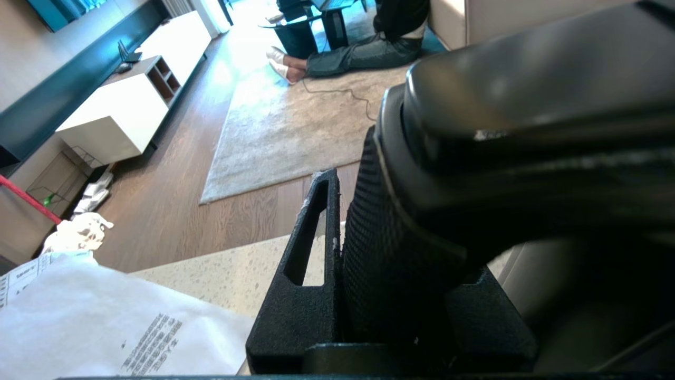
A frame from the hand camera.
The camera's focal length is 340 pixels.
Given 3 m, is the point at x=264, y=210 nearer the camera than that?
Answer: Yes.
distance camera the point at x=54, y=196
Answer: In this image, the depth of the point at x=54, y=196 is roughly 2.0 m.
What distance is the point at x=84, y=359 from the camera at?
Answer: The camera's distance to the point at x=84, y=359 comes out to 0.3 m.
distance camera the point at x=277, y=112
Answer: The picture puts the point at x=277, y=112 at a depth of 2.3 m.
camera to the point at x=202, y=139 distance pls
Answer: The z-distance from the camera to the point at x=202, y=139 is 2.4 m.
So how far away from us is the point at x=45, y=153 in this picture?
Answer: The range from the camera to the point at x=45, y=153 is 2.0 m.
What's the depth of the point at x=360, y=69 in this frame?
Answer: In this image, the depth of the point at x=360, y=69 is roughly 2.4 m.
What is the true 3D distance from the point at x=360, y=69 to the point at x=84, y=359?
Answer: Taking depth into account, the point at x=360, y=69 and the point at x=84, y=359 are 2.4 m apart.
